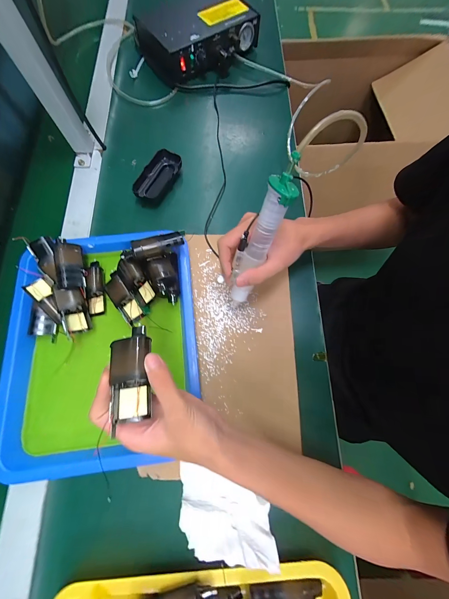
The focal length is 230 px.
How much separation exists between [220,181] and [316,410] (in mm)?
431

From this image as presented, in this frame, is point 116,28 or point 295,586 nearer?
point 295,586

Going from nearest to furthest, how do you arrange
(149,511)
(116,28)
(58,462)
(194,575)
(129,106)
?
(194,575) < (58,462) < (149,511) < (129,106) < (116,28)

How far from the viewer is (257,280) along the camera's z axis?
11.12 inches

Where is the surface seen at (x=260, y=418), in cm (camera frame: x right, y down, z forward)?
(5.2, 17.1, 33.1)

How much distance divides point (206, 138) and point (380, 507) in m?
0.665

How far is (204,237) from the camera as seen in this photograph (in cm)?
41.0

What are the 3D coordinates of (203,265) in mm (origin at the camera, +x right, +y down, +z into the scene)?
(-35, -59, 397)

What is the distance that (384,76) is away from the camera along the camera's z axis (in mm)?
812

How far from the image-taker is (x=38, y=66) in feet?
1.109

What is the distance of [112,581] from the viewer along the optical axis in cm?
25.6

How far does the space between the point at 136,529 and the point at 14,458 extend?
0.590 ft

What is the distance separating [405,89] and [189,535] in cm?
130.9

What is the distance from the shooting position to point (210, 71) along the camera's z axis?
523 millimetres

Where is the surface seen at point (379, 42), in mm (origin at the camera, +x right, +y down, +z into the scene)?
(494, -817, 733)

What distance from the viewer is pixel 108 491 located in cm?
33.0

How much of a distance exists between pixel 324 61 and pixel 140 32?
645 mm

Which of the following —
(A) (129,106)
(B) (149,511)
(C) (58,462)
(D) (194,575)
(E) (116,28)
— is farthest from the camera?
(E) (116,28)

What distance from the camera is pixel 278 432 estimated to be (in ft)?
1.060

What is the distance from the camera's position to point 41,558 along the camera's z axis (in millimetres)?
290

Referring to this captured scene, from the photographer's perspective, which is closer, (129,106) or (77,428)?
(77,428)

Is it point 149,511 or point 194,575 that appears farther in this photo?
point 149,511

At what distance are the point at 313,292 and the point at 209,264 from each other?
0.184m
